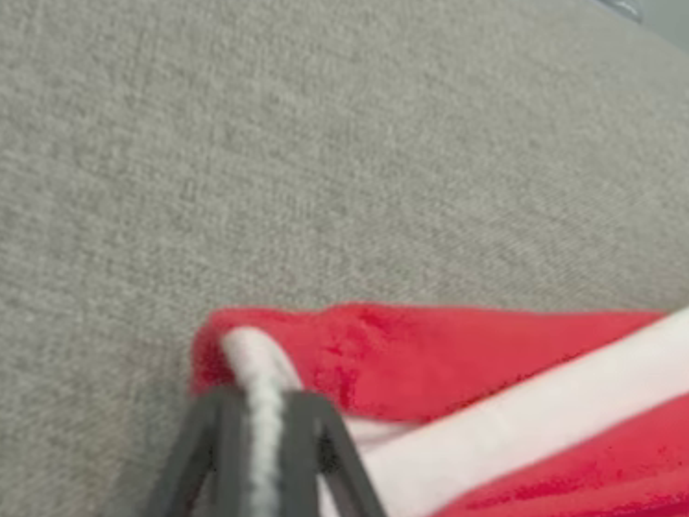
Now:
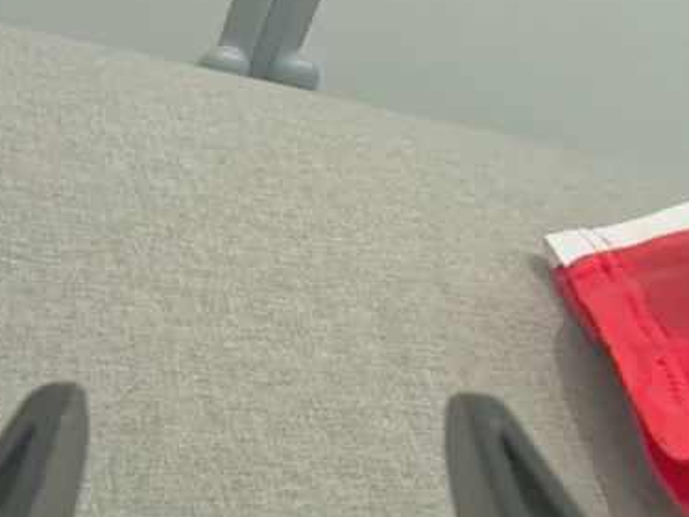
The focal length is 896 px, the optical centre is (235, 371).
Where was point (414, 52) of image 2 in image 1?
out of view
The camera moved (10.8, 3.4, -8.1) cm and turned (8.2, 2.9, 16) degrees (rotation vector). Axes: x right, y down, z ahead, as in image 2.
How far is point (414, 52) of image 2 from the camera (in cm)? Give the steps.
Same point in image 1: out of view, so can't triangulate
Estimated depth ≈ 70.2 cm
